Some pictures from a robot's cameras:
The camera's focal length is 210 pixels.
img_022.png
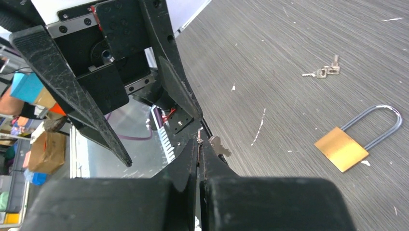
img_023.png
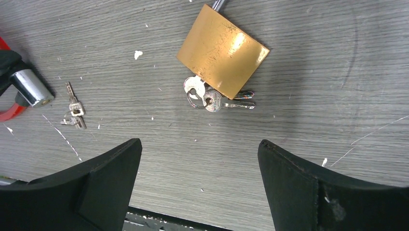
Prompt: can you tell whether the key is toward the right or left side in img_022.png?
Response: right

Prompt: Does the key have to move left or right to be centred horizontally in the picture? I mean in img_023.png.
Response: right

